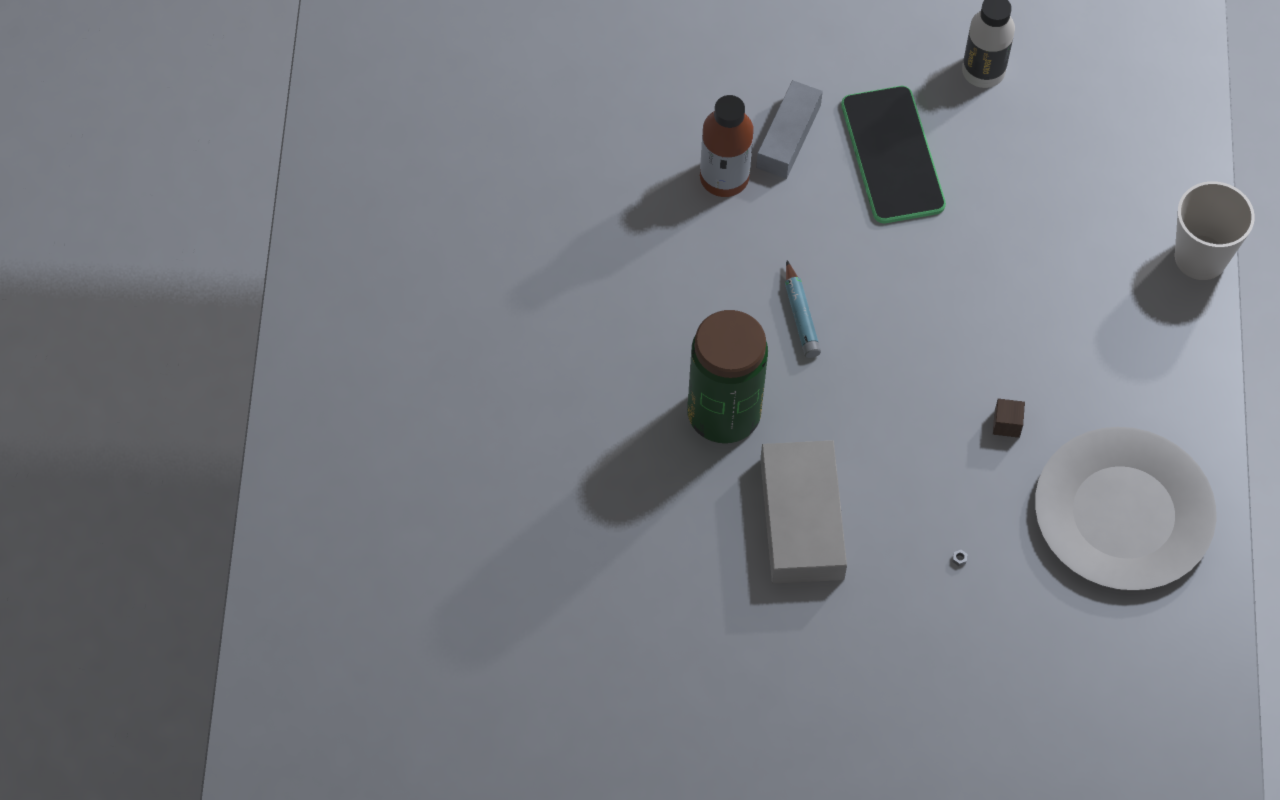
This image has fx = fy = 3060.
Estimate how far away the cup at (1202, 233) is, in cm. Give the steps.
Real size ≈ 9.5 cm
Opposite edges: (1180, 268), (1233, 187)
Apparent size = √((1233 − 1180)² + (268 − 187)²) = 97 px
Depth = focal length × real size / apparent size = 3060 × 9.5 / 97 = 299.7 cm
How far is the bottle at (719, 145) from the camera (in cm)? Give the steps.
Real size ≈ 4.8 cm
Opposite edges: (702, 144), (751, 148)
Apparent size = √((751 − 702)² + (148 − 144)²) = 49 px
Depth = focal length × real size / apparent size = 3060 × 4.8 / 49 = 299.8 cm
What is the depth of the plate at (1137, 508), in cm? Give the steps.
Real size ≈ 17.3 cm
Opposite edges: (1035, 508), (1215, 508)
Apparent size = 1215 − 1035 = 180 px
Depth = focal length × real size / apparent size = 3060 × 17.3 / 180 = 294.1 cm
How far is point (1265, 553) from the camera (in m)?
3.83
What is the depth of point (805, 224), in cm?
308.4
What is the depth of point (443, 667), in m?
2.85
